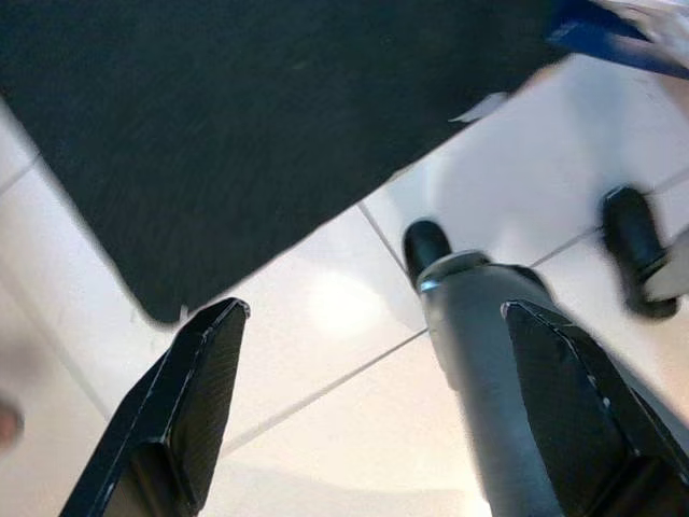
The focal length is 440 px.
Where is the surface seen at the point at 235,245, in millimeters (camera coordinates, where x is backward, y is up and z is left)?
(-660, 18, 169)

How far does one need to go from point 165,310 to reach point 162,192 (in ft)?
0.605

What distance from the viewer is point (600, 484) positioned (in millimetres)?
71

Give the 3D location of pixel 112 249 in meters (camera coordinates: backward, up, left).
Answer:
(-0.687, 0.012, 0.370)

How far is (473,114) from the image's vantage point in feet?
1.970

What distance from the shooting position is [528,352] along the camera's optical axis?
0.100 meters

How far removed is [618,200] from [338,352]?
442 millimetres

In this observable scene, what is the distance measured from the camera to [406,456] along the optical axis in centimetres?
66.0

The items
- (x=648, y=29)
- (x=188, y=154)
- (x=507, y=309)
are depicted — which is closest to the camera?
(x=507, y=309)

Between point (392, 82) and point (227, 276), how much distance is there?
37.1 centimetres

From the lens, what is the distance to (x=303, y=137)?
24.81 inches

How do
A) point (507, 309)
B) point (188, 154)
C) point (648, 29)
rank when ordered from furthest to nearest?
1. point (188, 154)
2. point (648, 29)
3. point (507, 309)

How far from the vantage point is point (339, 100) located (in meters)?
0.618

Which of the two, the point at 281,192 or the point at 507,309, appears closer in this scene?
the point at 507,309

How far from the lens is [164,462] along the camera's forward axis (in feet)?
0.220

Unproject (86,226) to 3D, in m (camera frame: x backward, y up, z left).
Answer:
(-0.689, 0.048, 0.412)

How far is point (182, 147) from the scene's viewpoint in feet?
2.147

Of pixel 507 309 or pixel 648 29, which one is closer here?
pixel 507 309

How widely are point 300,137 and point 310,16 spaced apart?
0.547ft

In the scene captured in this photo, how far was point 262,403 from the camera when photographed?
2.251 feet

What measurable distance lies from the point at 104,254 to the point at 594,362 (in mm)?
746

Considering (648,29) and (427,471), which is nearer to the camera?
(648,29)

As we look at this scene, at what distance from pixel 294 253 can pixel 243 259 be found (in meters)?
0.079
